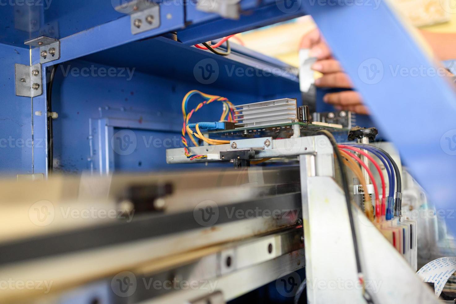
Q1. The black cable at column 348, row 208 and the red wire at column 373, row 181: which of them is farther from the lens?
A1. The red wire.

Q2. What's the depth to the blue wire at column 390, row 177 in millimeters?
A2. 710 mm.

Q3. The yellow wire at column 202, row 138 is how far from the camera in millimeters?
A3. 768 mm.

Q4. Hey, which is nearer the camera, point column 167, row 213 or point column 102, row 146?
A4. Point column 167, row 213.

